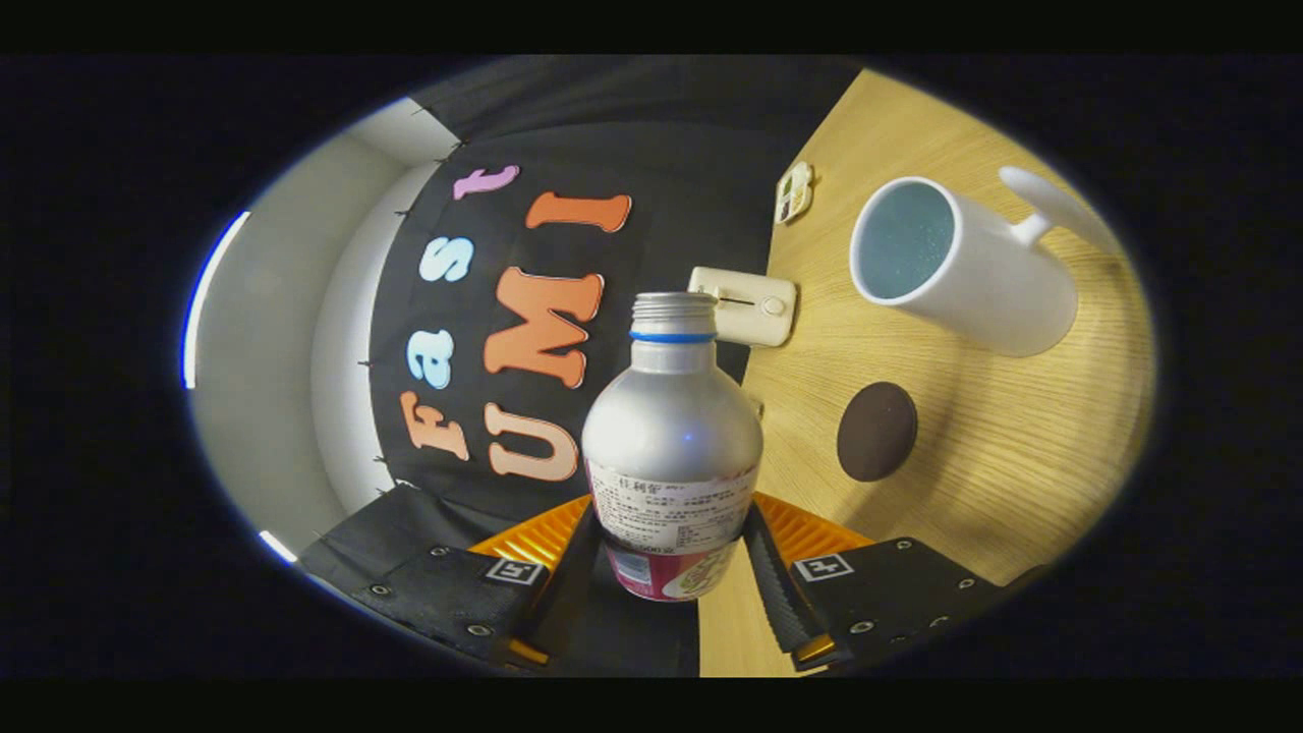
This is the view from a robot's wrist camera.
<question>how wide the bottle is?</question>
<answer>2.4 inches</answer>
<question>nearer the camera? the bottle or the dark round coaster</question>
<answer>the bottle</answer>
